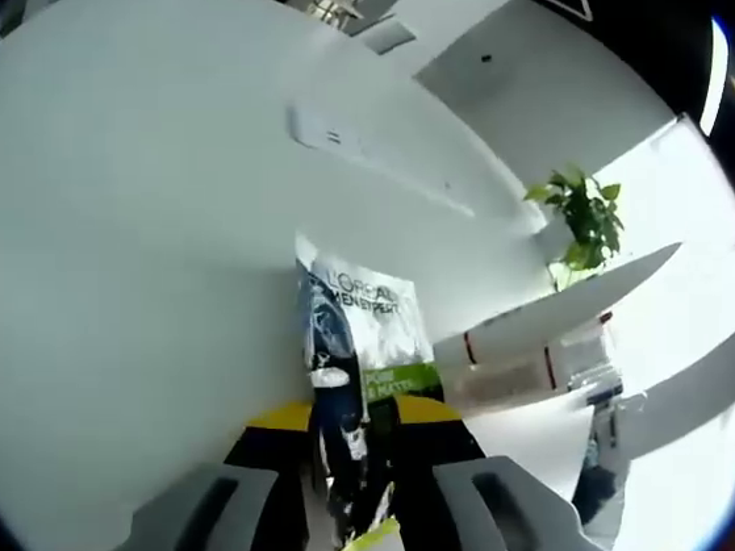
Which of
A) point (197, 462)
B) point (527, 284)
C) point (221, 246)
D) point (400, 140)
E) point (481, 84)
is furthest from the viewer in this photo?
point (481, 84)

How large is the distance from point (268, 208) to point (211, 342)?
8.6cm

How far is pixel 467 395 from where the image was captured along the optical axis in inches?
6.20

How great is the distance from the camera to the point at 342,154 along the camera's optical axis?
9.12 inches

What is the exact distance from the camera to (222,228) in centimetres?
13.0

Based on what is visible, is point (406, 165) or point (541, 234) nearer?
point (406, 165)

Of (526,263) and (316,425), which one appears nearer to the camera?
(316,425)

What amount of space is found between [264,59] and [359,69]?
0.250m

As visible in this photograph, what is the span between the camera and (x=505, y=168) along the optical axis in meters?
1.080

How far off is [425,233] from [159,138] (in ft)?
0.772

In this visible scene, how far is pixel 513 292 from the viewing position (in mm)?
381

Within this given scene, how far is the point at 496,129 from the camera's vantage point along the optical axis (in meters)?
2.230

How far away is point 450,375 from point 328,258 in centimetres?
10.7

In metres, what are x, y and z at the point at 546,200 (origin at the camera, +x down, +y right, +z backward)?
(-0.245, 0.601, -0.771)

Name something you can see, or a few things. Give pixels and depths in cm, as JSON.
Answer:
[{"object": "potted plant", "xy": [581, 218], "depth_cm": 66.9}]

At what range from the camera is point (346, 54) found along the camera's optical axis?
0.420 metres

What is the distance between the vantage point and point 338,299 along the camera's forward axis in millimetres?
142

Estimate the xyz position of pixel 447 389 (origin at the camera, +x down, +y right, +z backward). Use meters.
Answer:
(0.075, 0.053, -0.168)
